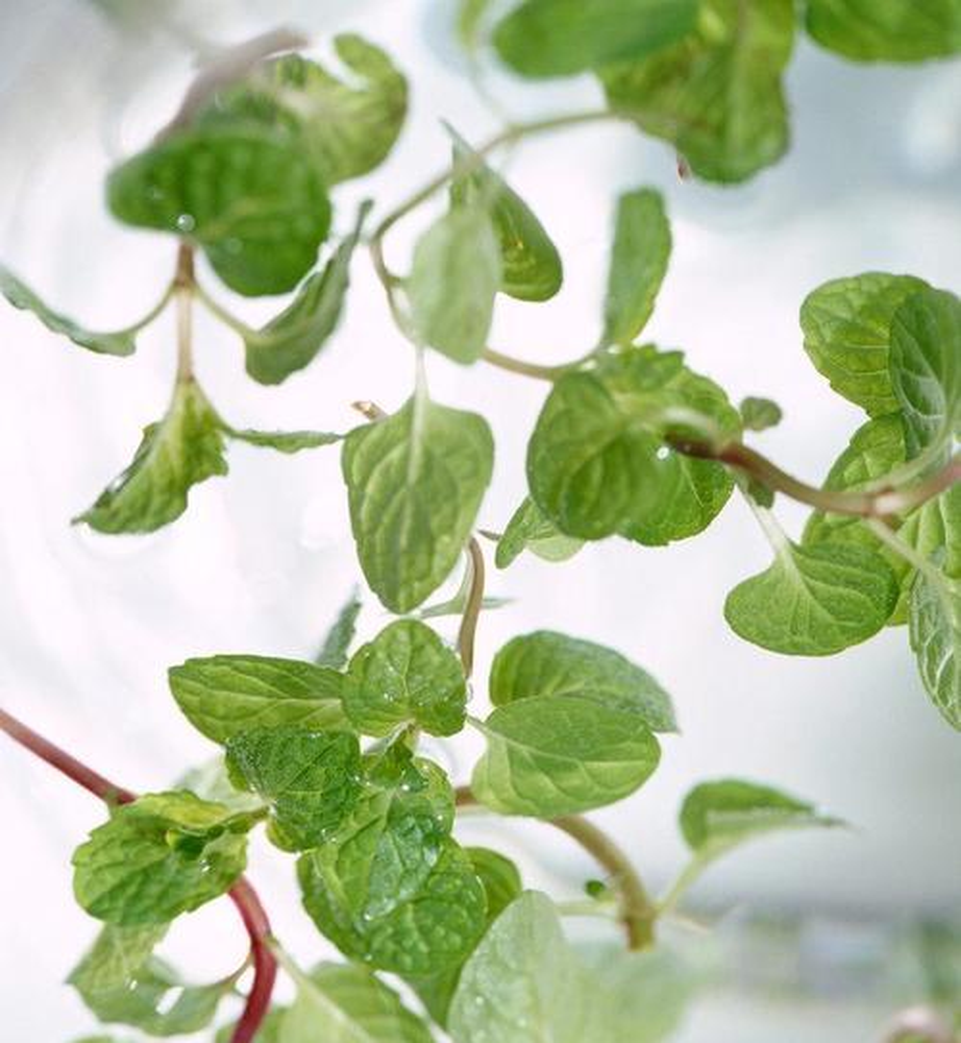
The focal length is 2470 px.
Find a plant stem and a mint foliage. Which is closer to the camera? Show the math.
Plant stem: pixel (608, 861), depth ≈ 42.4 cm
Mint foliage: pixel (160, 859), depth ≈ 38.5 cm
Depths: 38.5 < 42.4
Closer to the camera: mint foliage
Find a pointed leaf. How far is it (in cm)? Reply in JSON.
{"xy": [416, 496], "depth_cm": 34.2}
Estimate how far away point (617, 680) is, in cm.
39.3
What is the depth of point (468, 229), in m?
0.309
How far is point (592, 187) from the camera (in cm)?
55.3
